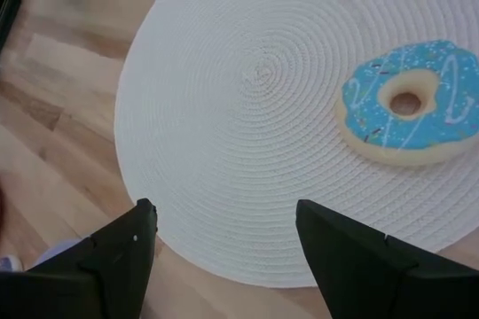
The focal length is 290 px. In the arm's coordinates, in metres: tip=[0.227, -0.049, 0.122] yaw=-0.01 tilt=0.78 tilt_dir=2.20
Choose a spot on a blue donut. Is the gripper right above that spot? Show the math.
Blue donut: at (450, 124)
Going straight down, the gripper lands at: (304, 219)
Gap right in the image ≈ 0.091 m
Gap up in the image ≈ 0.049 m
Image right, in the arm's axes = (cos(yaw), sin(yaw)) = (cos(-0.01), sin(-0.01)) = (1.000, -0.010)
Image up, in the arm's axes = (-sin(yaw), cos(yaw)) = (0.010, 1.000)
Move = gap right · image right + gap up · image up = 0.091 · (1.000, -0.010) + 0.049 · (0.010, 1.000) = (0.091, 0.048) m
Target = tip + move = (0.227, -0.049) + (0.091, 0.048) = (0.318, -0.001) m
Distance to move = √(0.091² + 0.048²) = 0.103 m
Lined up (within 0.02 m)? 0.103 ≥ 0.02, so no
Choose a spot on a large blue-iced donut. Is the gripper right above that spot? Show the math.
Large blue-iced donut: at (427, 72)
Going straight down, the gripper lands at: (304, 219)
Gap right in the image ≈ 0.086 m
Gap up in the image ≈ 0.084 m
Image right, in the arm's axes = (cos(yaw), sin(yaw)) = (cos(-0.01), sin(-0.01)) = (1.000, -0.010)
Image up, in the arm's axes = (-sin(yaw), cos(yaw)) = (0.010, 1.000)
Move = gap right · image right + gap up · image up = 0.086 · (1.000, -0.010) + 0.084 · (0.010, 1.000) = (0.087, 0.083) m
Target = tip + move = (0.227, -0.049) + (0.087, 0.083) = (0.314, 0.034) m
Distance to move = √(0.087² + 0.083²) = 0.120 m
Lined up (within 0.02 m)? 0.120 ≥ 0.02, so no
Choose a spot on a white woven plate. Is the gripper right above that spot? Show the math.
White woven plate: at (232, 150)
Going straight down, the gripper lands at: (304, 219)
Gap right in the image ≈ -0.058 m
Gap up in the image ≈ 0.063 m
Image right, in the arm's axes = (cos(yaw), sin(yaw)) = (cos(-0.01), sin(-0.01)) = (1.000, -0.010)
Image up, in the arm's axes = (-sin(yaw), cos(yaw)) = (0.010, 1.000)
Move = gap right · image right + gap up · image up = -0.058 · (1.000, -0.010) + 0.063 · (0.010, 1.000) = (-0.057, 0.064) m
Target = tip + move = (0.227, -0.049) + (-0.057, 0.064) = (0.170, 0.015) m
Distance to move = √((-0.057)² + 0.064²) = 0.086 m
Lined up (within 0.02 m)? 0.086 ≥ 0.02, so no
